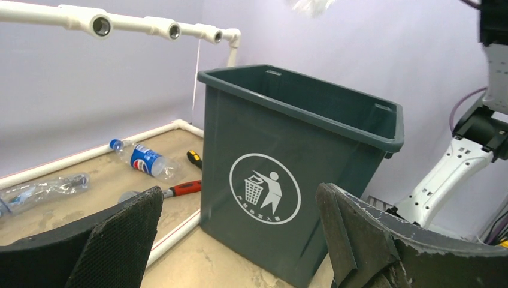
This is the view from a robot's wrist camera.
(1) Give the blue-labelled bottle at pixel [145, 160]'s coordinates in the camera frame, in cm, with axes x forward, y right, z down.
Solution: (68.7, -29.9, 4.1)
